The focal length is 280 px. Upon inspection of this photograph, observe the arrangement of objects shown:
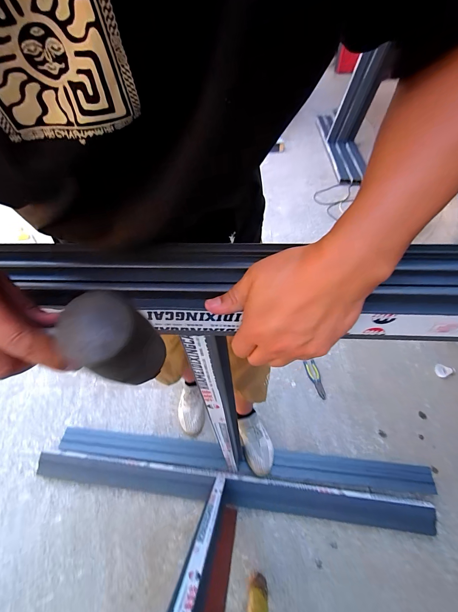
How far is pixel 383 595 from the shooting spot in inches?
34.56

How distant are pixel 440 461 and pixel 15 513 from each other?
161.9cm

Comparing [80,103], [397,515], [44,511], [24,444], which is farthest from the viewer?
[24,444]

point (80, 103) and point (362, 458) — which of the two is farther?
point (362, 458)

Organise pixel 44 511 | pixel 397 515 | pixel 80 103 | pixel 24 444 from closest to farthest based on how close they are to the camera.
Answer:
1. pixel 80 103
2. pixel 397 515
3. pixel 44 511
4. pixel 24 444

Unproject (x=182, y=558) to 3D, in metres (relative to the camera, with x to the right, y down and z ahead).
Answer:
(-0.159, 0.850, 0.934)

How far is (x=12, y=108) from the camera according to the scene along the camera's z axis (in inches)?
6.45

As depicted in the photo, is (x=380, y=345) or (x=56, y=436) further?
(x=380, y=345)

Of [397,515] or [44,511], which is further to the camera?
[44,511]

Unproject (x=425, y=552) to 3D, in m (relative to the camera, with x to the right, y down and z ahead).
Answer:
(0.648, 0.811, 0.911)

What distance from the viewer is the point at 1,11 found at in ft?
0.428

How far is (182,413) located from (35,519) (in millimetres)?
641

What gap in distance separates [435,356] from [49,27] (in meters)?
1.588

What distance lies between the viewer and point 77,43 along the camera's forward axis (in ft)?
0.472

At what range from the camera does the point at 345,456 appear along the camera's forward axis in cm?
108.5

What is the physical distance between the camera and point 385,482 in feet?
3.323

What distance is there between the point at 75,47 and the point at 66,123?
0.140ft

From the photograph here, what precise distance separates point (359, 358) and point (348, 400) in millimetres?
224

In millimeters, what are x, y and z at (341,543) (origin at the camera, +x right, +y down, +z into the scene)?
(384, 808, 942)

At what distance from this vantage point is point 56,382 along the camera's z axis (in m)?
1.325

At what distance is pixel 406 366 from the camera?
1283 mm

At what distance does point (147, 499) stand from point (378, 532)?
82.3 centimetres

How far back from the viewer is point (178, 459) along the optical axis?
108.6 cm
